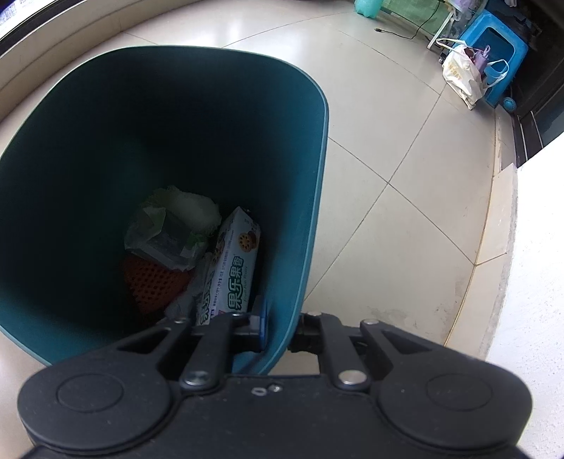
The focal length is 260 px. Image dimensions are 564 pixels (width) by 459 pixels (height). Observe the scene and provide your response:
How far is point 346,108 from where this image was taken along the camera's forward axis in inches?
22.49

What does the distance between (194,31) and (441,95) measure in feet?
2.93

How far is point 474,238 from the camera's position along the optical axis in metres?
0.51

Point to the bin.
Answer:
(310,212)

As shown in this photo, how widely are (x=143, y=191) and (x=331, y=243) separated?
0.999ft

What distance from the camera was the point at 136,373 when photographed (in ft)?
0.18

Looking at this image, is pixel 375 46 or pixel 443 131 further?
pixel 375 46

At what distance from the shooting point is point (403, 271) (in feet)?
1.47

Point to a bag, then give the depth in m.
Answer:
[462, 76], 0.692 m

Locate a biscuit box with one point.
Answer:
[234,272]

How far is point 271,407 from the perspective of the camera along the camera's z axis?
4.9cm

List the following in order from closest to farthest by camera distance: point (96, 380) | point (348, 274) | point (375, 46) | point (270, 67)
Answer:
point (96, 380), point (270, 67), point (348, 274), point (375, 46)

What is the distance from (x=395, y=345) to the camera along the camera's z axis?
7.8 centimetres

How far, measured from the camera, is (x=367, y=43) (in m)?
0.76

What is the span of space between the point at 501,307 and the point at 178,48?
57.6 centimetres

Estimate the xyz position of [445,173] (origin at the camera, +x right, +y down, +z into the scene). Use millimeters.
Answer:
(428, -184, 565)

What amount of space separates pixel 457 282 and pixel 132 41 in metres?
1.14

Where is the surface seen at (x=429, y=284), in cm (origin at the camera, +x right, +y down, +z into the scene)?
(29.4, 7.6, 44.9)

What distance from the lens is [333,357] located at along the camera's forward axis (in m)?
0.07

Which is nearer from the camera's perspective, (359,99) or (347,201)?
(347,201)
